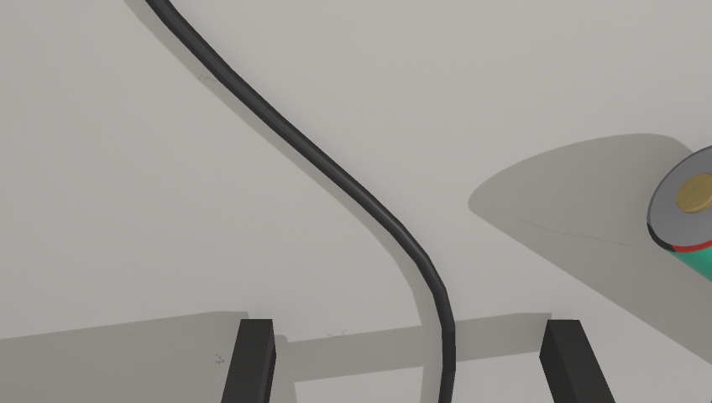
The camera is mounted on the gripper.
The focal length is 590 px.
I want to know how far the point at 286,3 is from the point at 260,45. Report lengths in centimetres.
0.8 centimetres
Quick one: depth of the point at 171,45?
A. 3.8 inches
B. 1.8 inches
A. 3.8 inches
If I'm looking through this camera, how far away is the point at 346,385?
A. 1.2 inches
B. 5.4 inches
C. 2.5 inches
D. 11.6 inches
B. 5.4 inches
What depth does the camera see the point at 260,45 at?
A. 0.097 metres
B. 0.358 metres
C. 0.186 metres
A. 0.097 metres
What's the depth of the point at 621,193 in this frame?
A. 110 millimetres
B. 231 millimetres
A. 110 millimetres
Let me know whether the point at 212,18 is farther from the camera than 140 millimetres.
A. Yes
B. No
B. No
